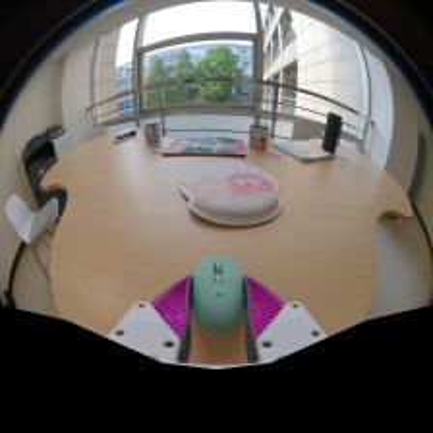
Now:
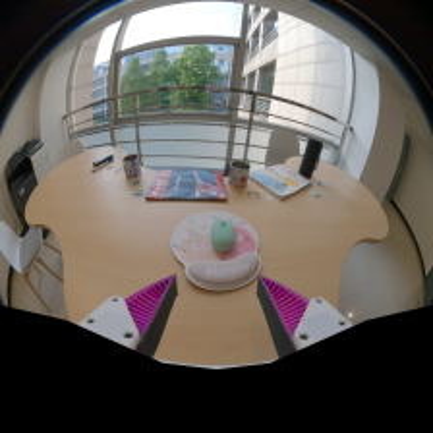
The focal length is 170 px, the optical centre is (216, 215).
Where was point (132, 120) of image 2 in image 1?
[157, 111]
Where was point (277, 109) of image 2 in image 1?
[299, 101]
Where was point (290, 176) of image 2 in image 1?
[313, 148]
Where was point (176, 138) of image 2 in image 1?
[202, 128]
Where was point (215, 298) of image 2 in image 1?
[221, 233]
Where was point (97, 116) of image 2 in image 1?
[122, 108]
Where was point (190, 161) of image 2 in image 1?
hidden
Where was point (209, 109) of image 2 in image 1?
[234, 101]
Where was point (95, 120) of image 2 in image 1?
[120, 111]
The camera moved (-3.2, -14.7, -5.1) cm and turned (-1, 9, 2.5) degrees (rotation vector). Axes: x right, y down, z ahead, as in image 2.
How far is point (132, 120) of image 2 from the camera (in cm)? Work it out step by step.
In image 1: (157, 111)
Lens distortion: too large to triangulate
Estimated depth ≈ 166.4 cm
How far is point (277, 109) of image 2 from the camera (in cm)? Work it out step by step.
In image 1: (299, 101)
Lens distortion: too large to triangulate
Estimated depth ≈ 155.0 cm
